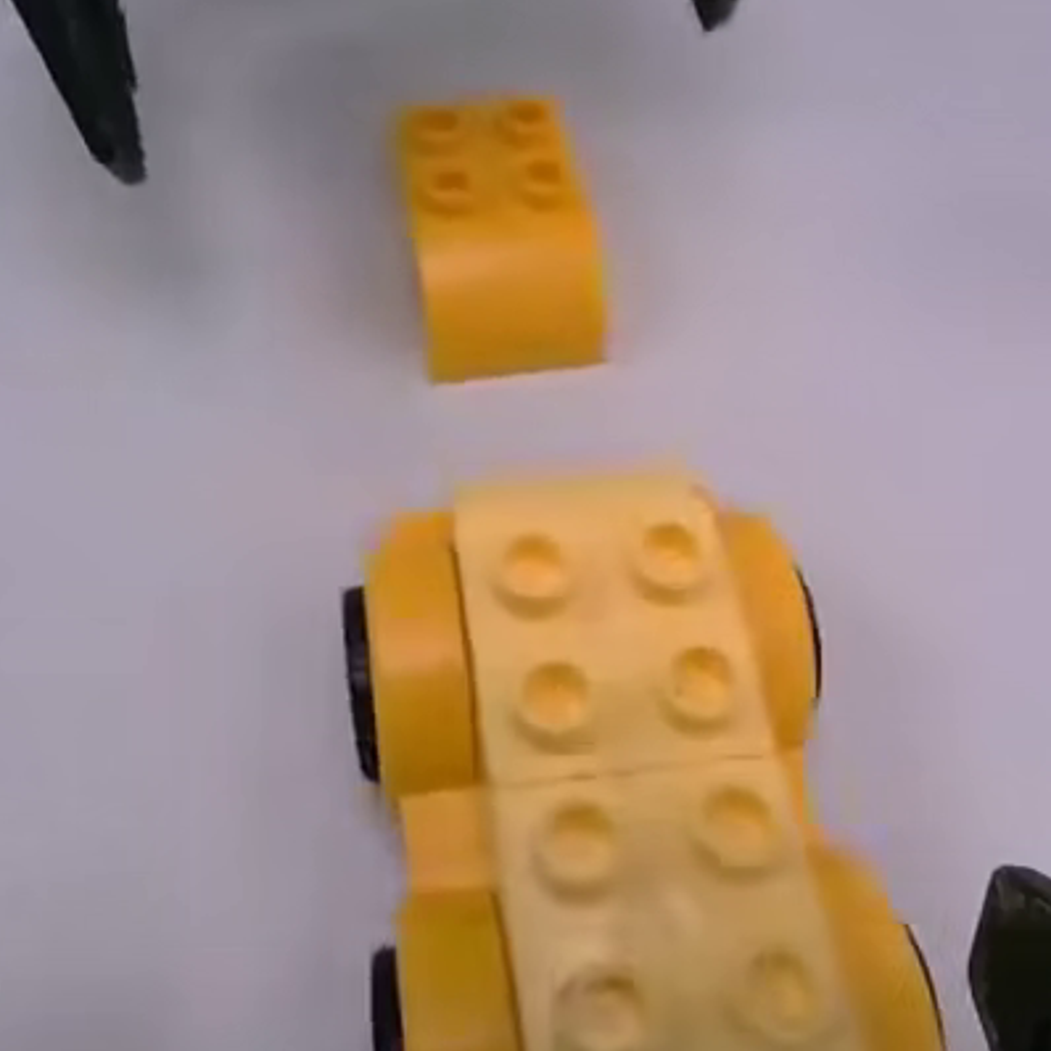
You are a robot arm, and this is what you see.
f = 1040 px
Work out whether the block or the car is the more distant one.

the block

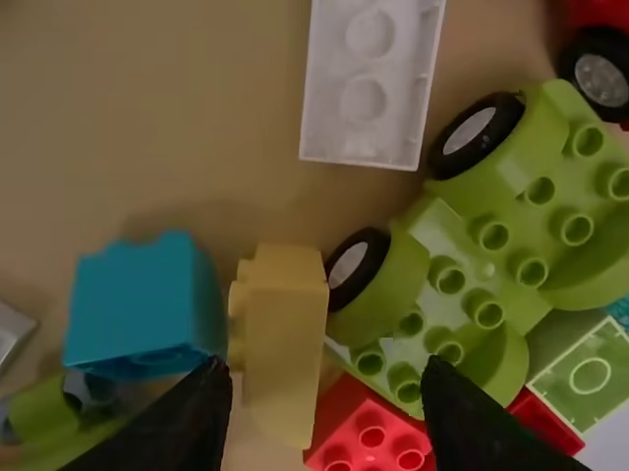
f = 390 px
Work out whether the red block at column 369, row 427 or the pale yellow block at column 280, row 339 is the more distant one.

the red block

